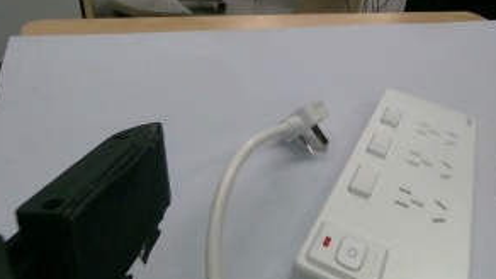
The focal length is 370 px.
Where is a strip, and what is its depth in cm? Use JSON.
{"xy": [400, 208], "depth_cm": 22.4}
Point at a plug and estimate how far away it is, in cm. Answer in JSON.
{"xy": [311, 121], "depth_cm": 27.0}
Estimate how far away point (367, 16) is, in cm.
64.8
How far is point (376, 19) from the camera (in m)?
0.642
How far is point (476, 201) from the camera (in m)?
0.276
